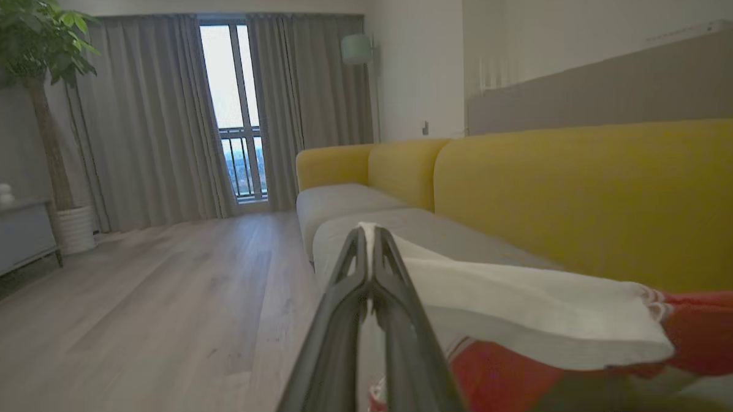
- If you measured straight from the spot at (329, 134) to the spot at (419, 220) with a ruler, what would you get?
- about 2449mm
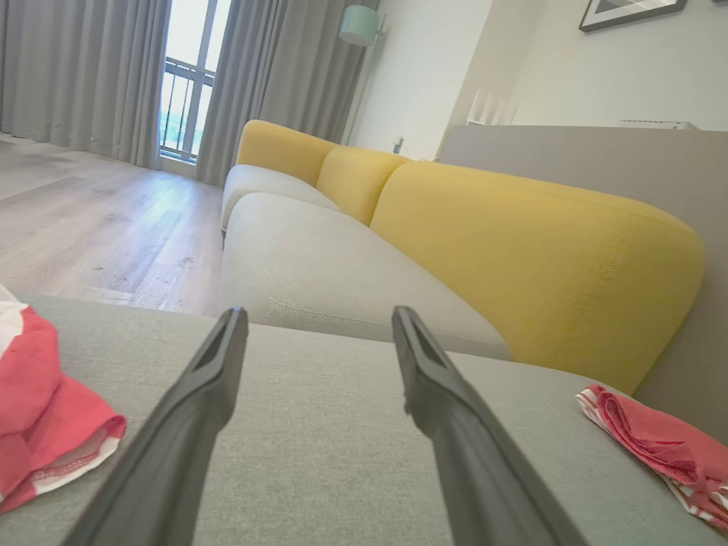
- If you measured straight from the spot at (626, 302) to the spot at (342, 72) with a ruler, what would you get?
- about 3370mm
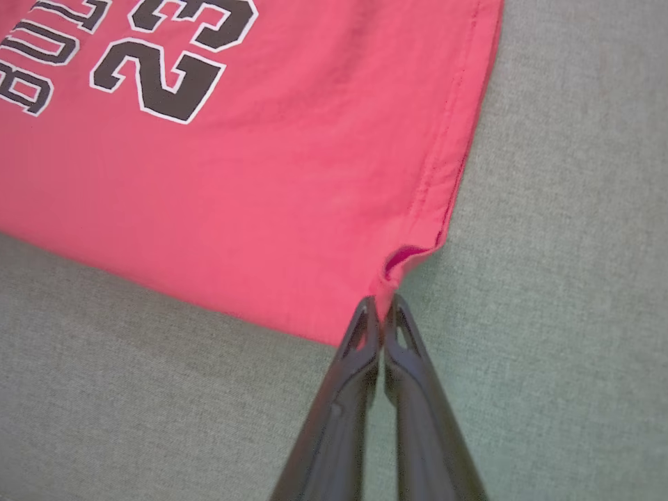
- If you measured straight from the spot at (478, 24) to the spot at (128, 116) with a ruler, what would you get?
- about 201mm
